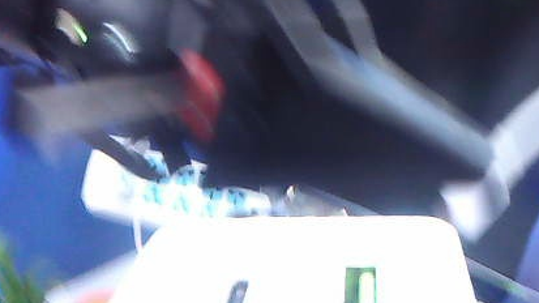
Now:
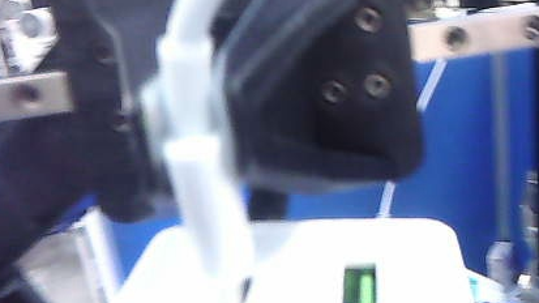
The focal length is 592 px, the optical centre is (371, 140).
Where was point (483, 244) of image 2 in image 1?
hidden
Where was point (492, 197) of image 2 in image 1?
hidden
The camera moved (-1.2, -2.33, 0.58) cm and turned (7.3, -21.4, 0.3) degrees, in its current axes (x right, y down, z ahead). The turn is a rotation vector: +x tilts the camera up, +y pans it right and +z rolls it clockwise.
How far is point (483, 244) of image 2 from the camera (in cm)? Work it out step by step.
In image 1: hidden, so can't triangulate
Depth ≈ 100.7 cm
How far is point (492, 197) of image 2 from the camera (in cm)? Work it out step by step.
In image 1: hidden, so can't triangulate
Depth ≈ 98.4 cm
